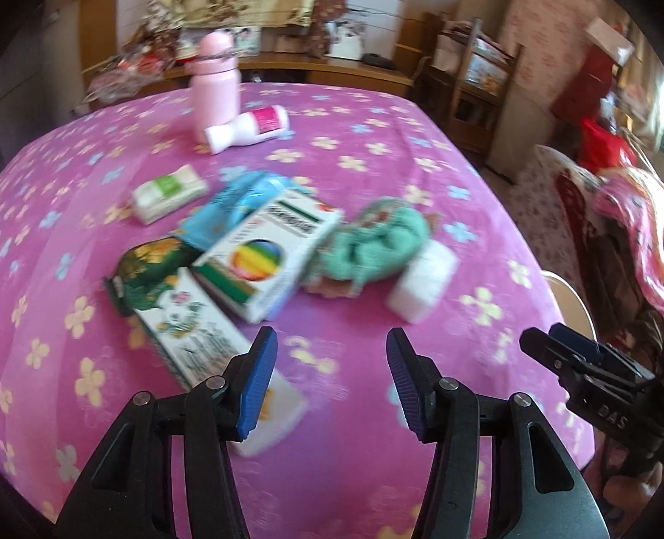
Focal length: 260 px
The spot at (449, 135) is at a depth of 1167 mm.
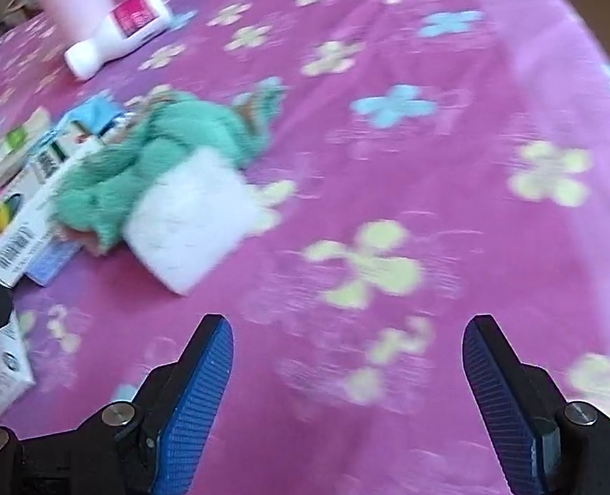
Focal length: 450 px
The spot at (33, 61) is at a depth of 537 mm.
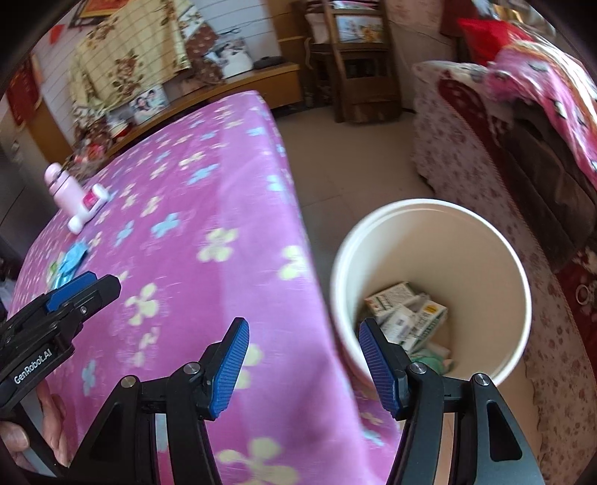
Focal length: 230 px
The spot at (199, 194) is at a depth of 249 mm.
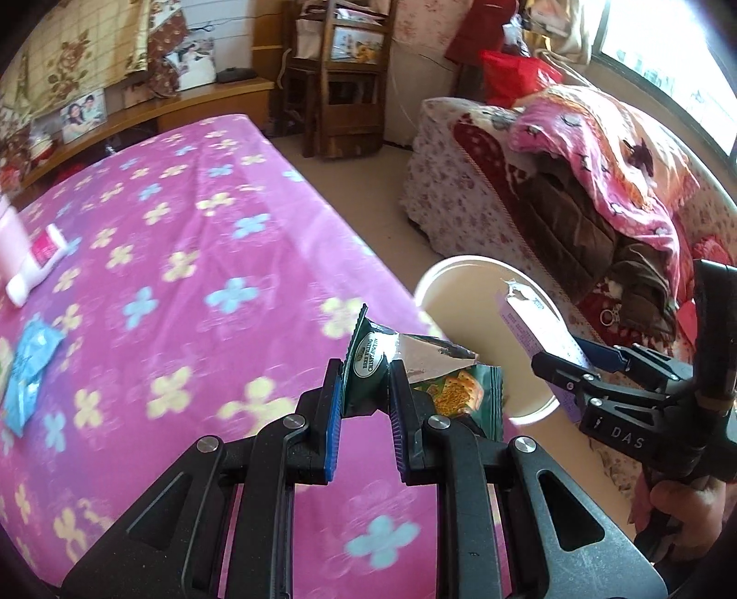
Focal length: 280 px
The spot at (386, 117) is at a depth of 1324 mm.
